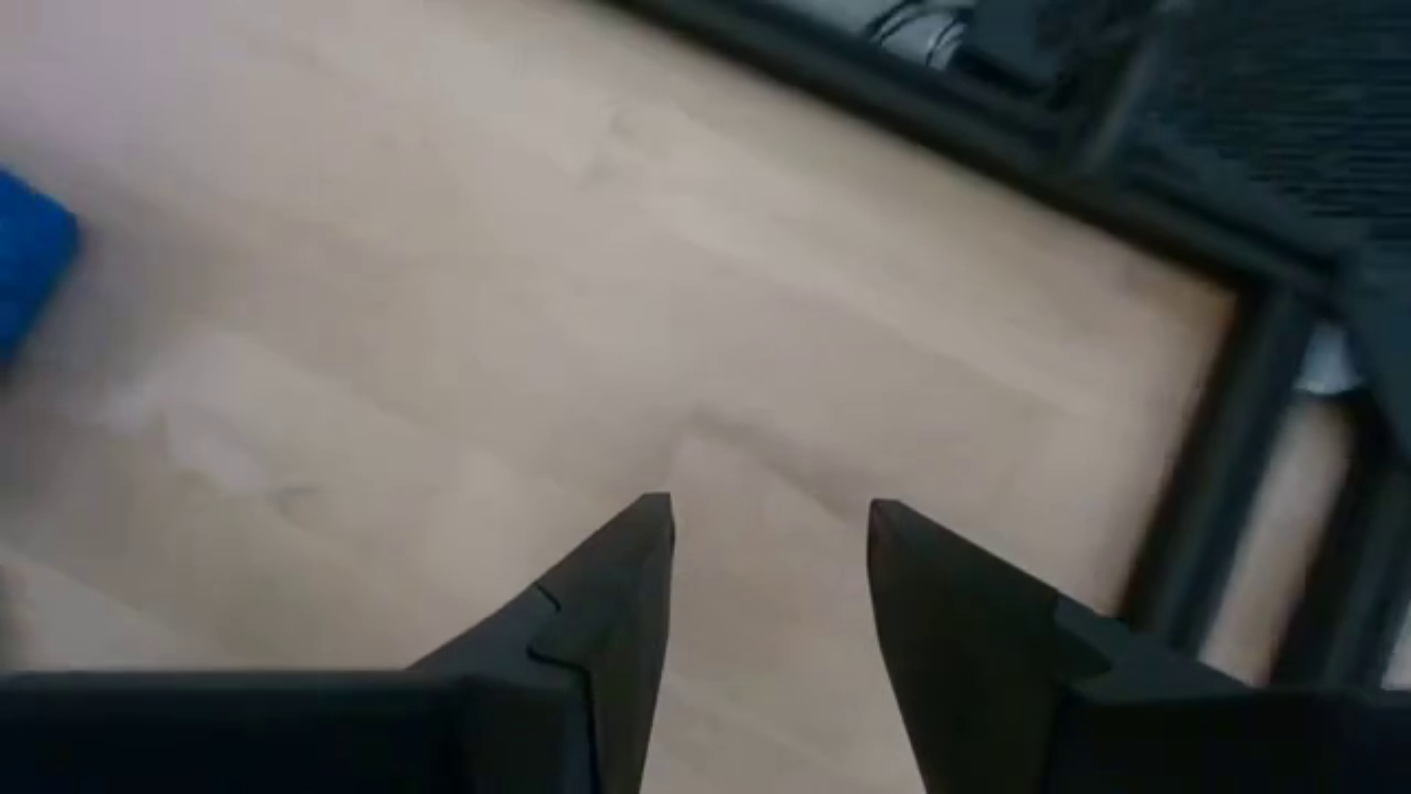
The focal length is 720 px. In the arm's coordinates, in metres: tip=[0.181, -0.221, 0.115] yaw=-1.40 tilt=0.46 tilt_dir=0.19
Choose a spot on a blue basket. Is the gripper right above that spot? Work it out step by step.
Blue basket: pixel (36, 221)
Where the gripper would land: (746, 496)
Gap right in the image ≈ -0.218 m
Gap up in the image ≈ 0.083 m
Image right, in the arm's axes = (cos(yaw), sin(yaw)) = (cos(-1.40), sin(-1.40)) = (0.170, -0.985)
Image up, in the arm's axes = (-sin(yaw), cos(yaw)) = (0.985, 0.170)
Move = gap right × image right + gap up × image up = -0.218 × (0.170, -0.985) + 0.083 × (0.985, 0.170) = (0.045, 0.229) m
New position = tip + move = (0.181, -0.221) + (0.045, 0.229) = (0.226, 0.008) m
Length of the move = √(0.045² + 0.229²) = 0.233 m
Lined up (within 0.02 m)? 0.233 ≥ 0.02, so no
